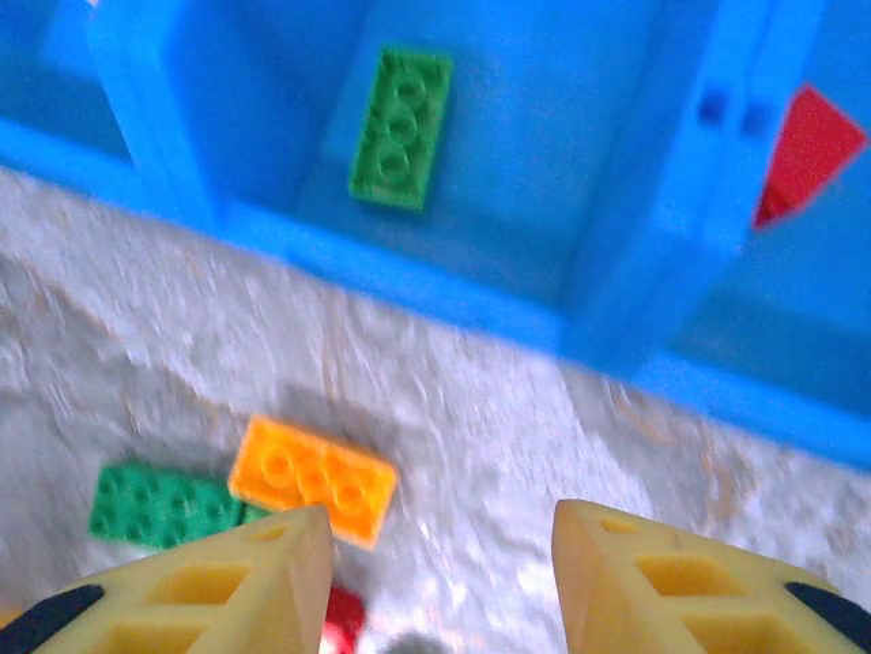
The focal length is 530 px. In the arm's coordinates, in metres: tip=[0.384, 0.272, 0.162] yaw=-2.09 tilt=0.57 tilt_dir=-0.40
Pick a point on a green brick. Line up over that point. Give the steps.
Green brick: at (399, 128)
Going straight down, the gripper lands at: (465, 446)
Error right in the image ≈ -0.024 m
Error up in the image ≈ 0.135 m
Image right, in the arm's axes = (cos(yaw), sin(yaw)) = (cos(-2.09), sin(-2.09)) = (-0.496, -0.868)
Image up, in the arm's axes = (-sin(yaw), cos(yaw)) = (0.868, -0.496)
Move = error right × image right + error up × image up = -0.024 × (-0.496, -0.868) + 0.135 × (0.868, -0.496) = (0.129, -0.046) m
Goal = tip + move = (0.384, 0.272) + (0.129, -0.046) = (0.513, 0.226) m
Distance to move = √(0.129² + (-0.046)²) = 0.137 m
Lined up before the move (within 0.02 m)? 0.137 ≥ 0.02, so no
